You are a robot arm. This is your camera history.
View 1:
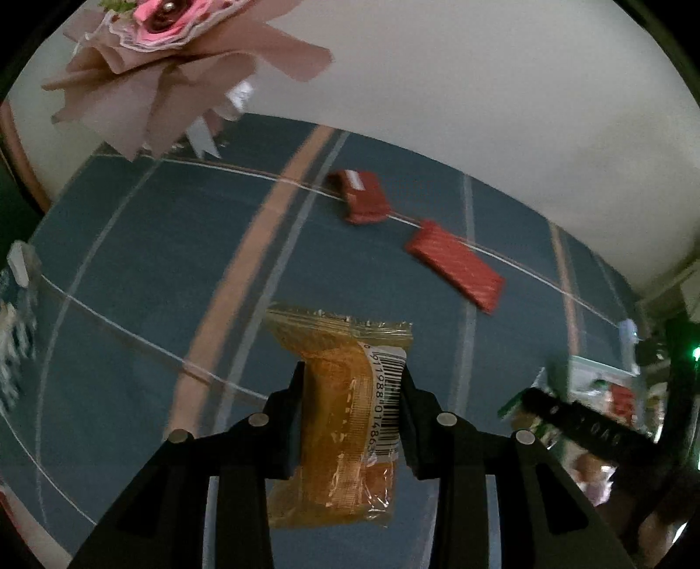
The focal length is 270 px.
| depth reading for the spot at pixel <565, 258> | 0.359 metres. |
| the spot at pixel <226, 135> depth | 0.303 metres. |
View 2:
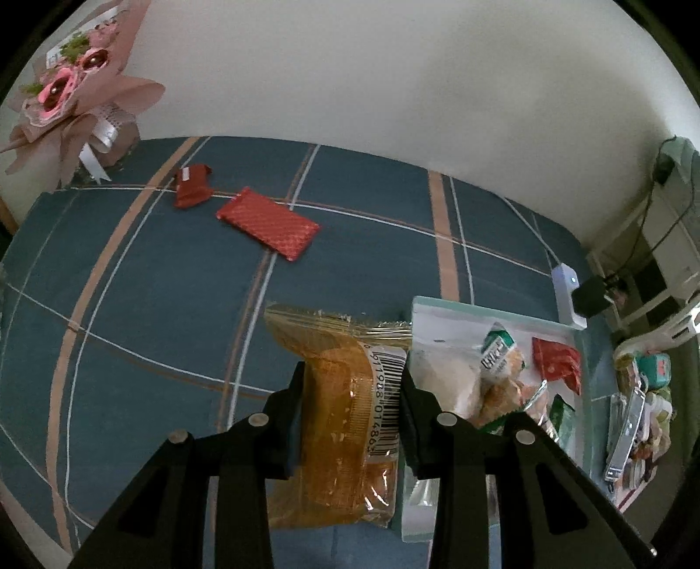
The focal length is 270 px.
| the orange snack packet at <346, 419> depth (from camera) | 0.090 metres. |
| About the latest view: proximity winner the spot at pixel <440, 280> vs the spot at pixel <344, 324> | The spot at pixel <344, 324>. |
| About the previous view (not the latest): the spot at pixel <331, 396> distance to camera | 0.092 metres. |
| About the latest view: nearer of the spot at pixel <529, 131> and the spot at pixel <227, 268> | The spot at pixel <227, 268>. |
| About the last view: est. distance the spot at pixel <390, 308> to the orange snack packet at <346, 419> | 0.196 metres. |
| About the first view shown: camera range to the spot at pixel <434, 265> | 0.272 metres. |
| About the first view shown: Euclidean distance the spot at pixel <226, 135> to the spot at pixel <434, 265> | 0.334 metres. |
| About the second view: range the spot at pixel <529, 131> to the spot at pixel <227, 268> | 0.500 metres. |
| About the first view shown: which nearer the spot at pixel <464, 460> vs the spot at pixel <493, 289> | The spot at pixel <464, 460>. |
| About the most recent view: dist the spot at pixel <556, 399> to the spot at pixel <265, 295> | 0.366 metres. |
